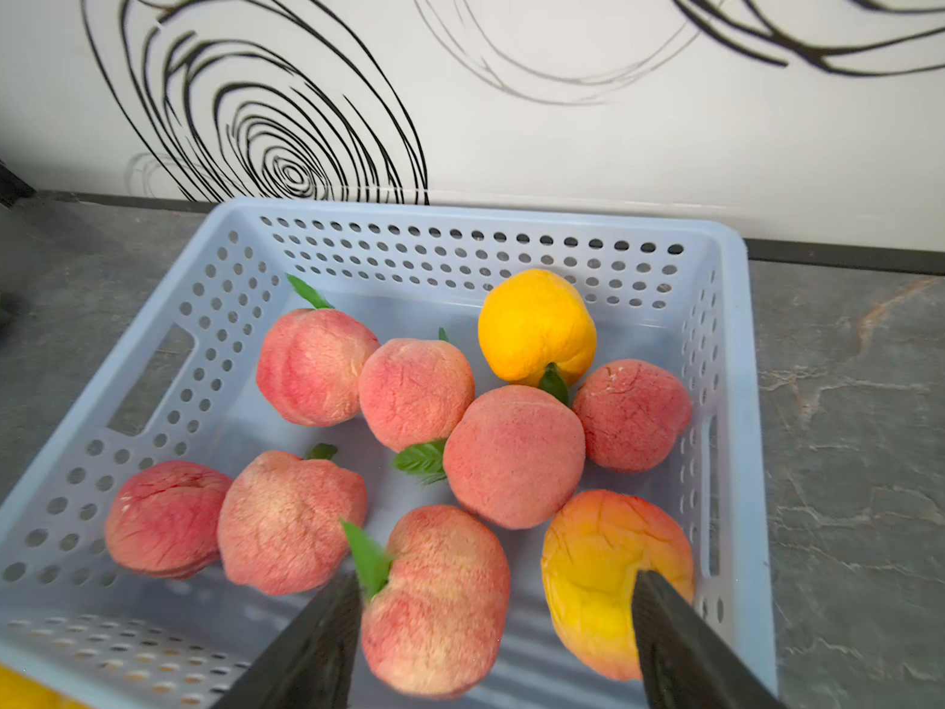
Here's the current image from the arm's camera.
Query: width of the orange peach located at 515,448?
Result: Around 2.5 inches across.
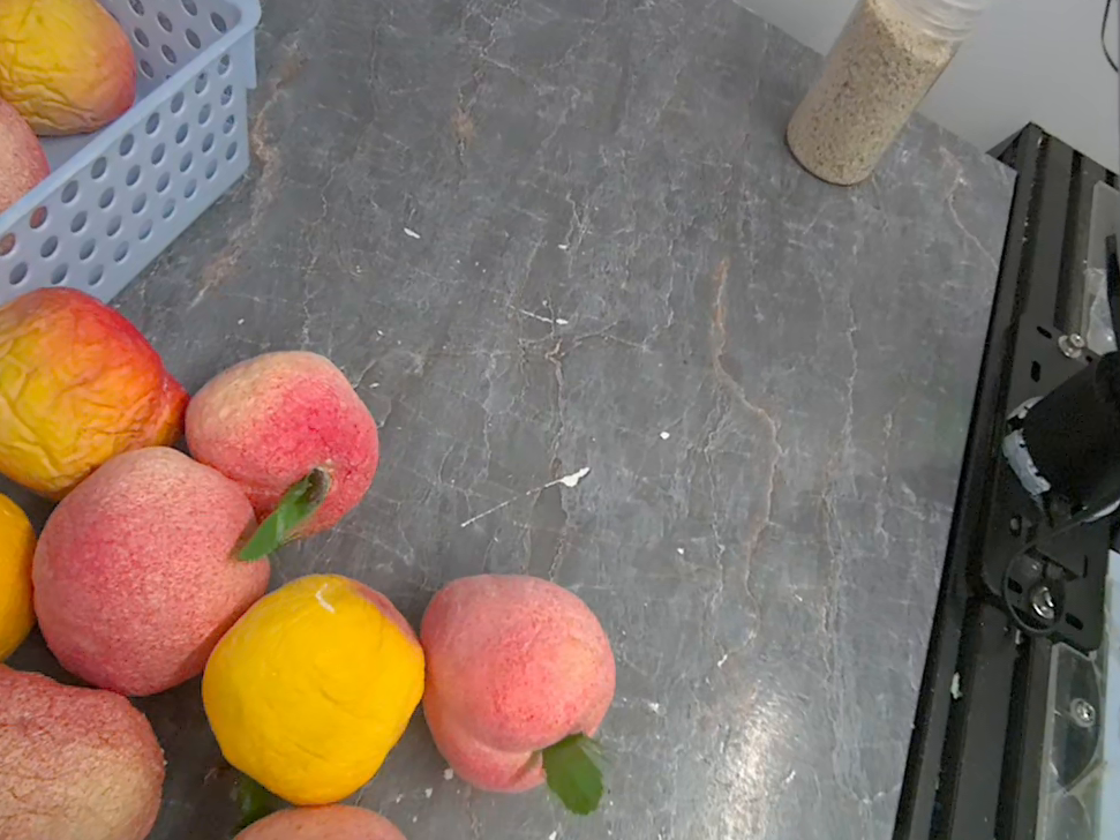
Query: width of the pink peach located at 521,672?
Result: Around 2.5 inches across.
